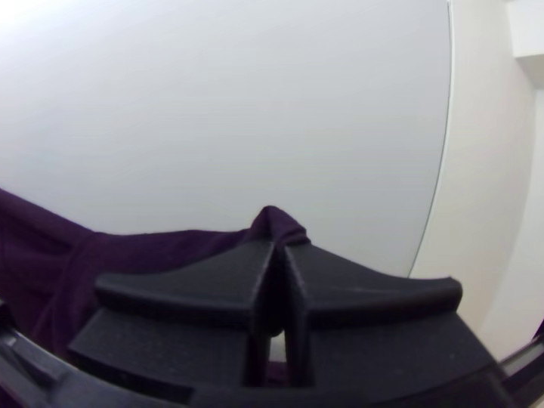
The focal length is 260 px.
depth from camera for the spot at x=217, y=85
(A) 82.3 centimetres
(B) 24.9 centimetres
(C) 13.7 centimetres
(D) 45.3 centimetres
(D)

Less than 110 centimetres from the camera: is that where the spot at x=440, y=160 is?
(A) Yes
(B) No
(A)

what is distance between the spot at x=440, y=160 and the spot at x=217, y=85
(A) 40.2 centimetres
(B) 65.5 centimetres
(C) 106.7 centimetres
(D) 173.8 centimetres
(B)

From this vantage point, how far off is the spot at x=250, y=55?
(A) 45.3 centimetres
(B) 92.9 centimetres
(A)

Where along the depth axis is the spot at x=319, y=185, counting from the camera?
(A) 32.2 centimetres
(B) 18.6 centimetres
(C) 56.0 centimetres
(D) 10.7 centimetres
(C)

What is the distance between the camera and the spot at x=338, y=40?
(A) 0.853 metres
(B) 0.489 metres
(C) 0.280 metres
(B)

